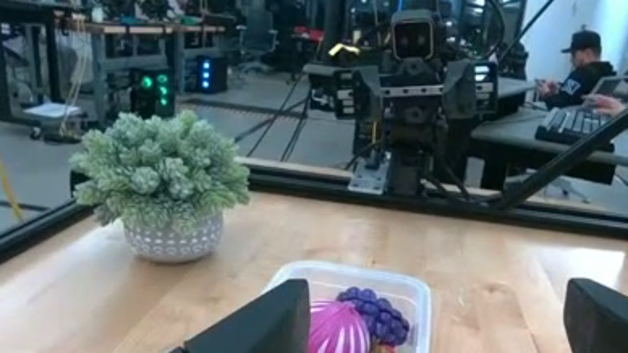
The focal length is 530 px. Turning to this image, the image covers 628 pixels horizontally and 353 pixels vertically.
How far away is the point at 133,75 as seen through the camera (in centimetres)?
385.6

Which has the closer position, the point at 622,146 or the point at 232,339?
the point at 232,339

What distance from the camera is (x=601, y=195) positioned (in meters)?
0.828

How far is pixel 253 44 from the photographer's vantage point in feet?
14.811

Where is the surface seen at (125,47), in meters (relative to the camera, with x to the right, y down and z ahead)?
(-1.267, -0.874, 3.901)

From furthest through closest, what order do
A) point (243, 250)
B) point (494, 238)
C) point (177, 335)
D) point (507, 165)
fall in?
1. point (507, 165)
2. point (494, 238)
3. point (243, 250)
4. point (177, 335)

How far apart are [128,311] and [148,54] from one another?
378.3 cm

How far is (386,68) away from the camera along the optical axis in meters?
0.607

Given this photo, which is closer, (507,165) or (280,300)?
(280,300)

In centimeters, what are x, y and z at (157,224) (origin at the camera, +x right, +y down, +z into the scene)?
(-13.7, 4.4, 49.3)

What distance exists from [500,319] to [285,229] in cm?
28.5

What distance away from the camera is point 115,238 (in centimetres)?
59.1

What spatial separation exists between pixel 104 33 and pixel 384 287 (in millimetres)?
3701

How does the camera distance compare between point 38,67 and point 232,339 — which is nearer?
point 232,339

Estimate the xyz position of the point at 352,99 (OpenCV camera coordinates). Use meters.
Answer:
(0.045, -0.086, 0.600)

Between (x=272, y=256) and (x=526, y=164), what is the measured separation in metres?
0.617

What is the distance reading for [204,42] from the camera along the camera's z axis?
4.323 metres

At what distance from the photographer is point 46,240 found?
57.8cm

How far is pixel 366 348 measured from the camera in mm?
347

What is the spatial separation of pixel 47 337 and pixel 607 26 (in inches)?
166.75

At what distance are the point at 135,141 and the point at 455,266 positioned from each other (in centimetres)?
34.7

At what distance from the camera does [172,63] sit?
13.387 feet

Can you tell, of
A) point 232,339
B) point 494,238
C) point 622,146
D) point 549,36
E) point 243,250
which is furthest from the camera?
point 549,36
